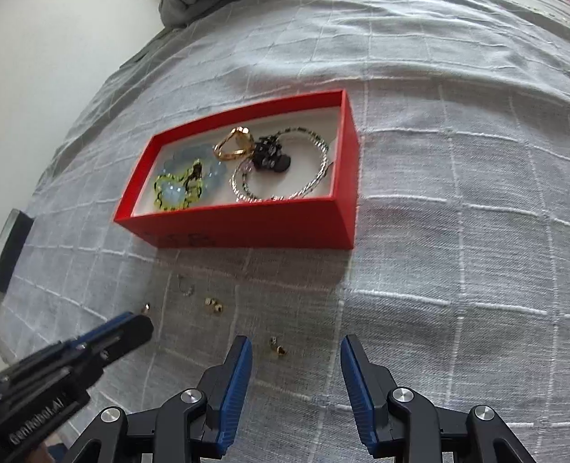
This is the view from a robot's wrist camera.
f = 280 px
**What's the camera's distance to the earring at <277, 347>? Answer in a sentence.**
The camera is 16.4 centimetres from the earring at <277, 347>.

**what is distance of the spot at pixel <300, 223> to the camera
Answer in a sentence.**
It's 15.4 centimetres away.

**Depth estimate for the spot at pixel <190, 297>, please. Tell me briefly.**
Approximately 20.4 centimetres.

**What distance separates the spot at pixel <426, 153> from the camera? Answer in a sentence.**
The spot at pixel <426, 153> sits about 19.0 centimetres away.

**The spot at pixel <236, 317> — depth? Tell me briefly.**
Looks like 18.2 centimetres.

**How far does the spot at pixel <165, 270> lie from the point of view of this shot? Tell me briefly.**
About 22.5 centimetres.

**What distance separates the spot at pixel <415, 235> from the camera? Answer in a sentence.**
The depth is 16.5 centimetres.

